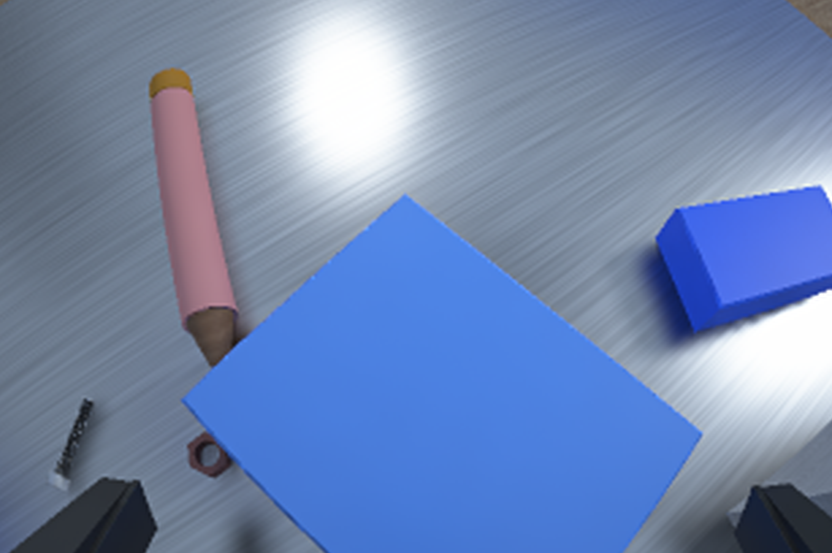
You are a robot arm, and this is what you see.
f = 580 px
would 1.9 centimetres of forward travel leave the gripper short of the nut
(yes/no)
Yes.
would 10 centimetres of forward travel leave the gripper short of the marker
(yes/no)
No.
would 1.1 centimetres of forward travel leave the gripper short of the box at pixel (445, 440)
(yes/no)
Yes.
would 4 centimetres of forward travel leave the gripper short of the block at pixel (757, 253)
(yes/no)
Yes.
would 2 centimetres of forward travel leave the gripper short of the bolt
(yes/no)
Yes.
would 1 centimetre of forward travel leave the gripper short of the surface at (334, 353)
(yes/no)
Yes.
